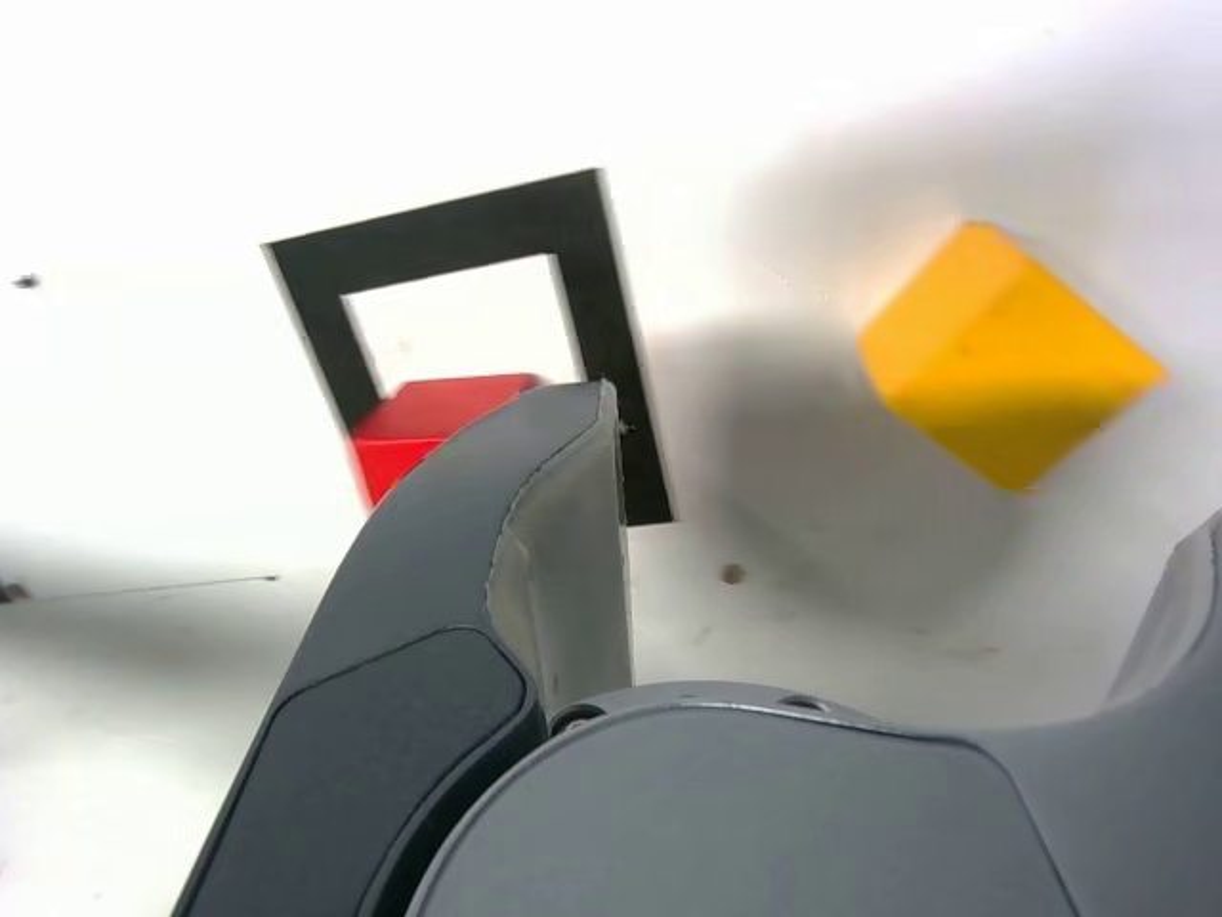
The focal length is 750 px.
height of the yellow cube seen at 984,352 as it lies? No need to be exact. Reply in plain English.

In this pose, the height of the yellow cube seen at 984,352 is 0.04 m.

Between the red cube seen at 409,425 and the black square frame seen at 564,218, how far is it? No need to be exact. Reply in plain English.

The estimated distance from the red cube seen at 409,425 to the black square frame seen at 564,218 is 0.07 m.

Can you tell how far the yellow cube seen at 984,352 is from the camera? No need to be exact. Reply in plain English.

The yellow cube seen at 984,352 lies at roughly 0.15 m from the camera.

